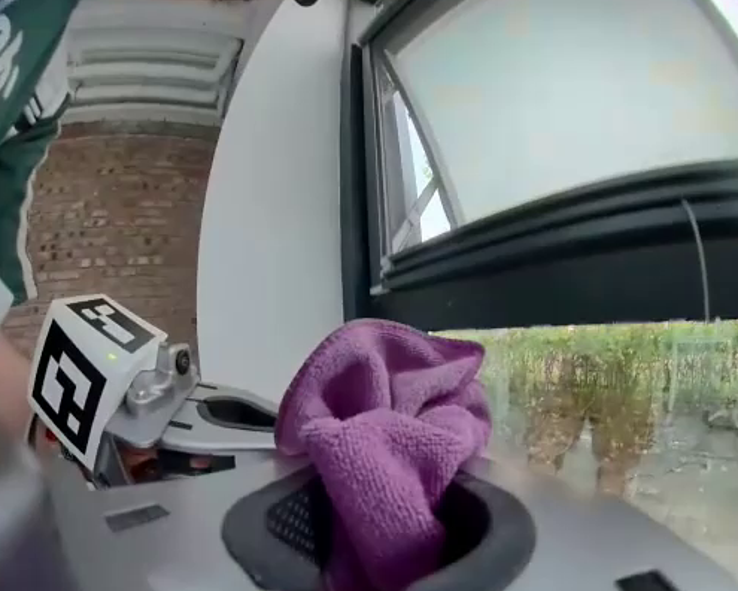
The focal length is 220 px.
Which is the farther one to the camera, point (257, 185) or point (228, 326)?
point (257, 185)

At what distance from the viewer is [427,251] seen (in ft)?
1.016

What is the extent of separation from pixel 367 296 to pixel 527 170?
0.431 m

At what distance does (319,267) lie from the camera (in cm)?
40.5

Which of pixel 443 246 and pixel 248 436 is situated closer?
pixel 248 436

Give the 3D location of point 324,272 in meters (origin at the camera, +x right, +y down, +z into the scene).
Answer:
(-0.081, -0.042, 0.409)

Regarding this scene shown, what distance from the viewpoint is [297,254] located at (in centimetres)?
38.6

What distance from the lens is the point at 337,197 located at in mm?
448

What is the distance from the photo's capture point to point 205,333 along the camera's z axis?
284mm

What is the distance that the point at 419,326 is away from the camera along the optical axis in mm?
331

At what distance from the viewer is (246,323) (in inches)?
12.68

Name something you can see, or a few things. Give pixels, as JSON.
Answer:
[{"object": "purple cloth", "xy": [389, 429]}]

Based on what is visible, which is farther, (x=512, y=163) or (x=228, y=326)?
(x=512, y=163)

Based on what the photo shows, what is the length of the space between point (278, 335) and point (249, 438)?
254mm

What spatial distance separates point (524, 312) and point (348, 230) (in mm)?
323

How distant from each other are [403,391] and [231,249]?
0.344 metres

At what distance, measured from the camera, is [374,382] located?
0.087m

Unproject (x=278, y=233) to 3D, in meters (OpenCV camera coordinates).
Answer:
(-0.153, -0.107, 0.371)
